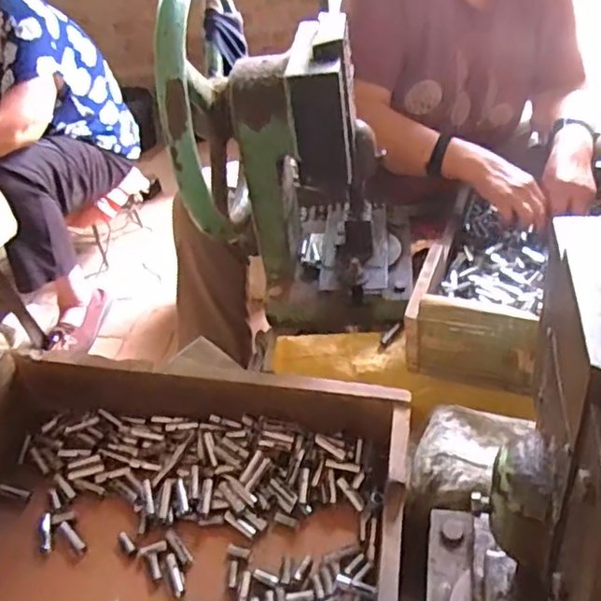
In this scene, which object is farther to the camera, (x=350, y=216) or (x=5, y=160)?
(x=5, y=160)

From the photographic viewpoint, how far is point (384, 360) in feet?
2.835

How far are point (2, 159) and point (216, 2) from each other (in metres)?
0.746

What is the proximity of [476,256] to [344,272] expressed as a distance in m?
0.203

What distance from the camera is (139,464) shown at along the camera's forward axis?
0.705 metres

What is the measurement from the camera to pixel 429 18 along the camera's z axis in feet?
3.475

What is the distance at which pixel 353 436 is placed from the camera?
2.293 ft

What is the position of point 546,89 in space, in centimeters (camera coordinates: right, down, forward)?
(47.4, -40.7, 116.6)

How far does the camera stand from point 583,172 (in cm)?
95.5

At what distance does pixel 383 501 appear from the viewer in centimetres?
61.4

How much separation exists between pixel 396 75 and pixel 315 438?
69.1 centimetres

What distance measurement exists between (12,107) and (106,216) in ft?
1.661

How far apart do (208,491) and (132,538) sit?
84 millimetres

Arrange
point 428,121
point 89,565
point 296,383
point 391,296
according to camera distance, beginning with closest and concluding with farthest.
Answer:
1. point 89,565
2. point 296,383
3. point 391,296
4. point 428,121

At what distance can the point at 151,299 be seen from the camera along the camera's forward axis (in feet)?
5.931

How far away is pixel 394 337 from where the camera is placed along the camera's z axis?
894 millimetres

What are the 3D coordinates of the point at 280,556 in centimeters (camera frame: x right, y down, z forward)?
(-1.9, 25.0, 62.3)

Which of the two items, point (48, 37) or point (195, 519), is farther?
point (48, 37)

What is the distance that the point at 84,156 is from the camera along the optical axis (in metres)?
1.644

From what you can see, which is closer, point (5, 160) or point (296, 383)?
point (296, 383)

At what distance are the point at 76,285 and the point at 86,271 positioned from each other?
9.1cm

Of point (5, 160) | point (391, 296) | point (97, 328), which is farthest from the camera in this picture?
point (97, 328)

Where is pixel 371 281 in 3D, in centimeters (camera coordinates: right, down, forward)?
(10.6, -2.9, 92.0)
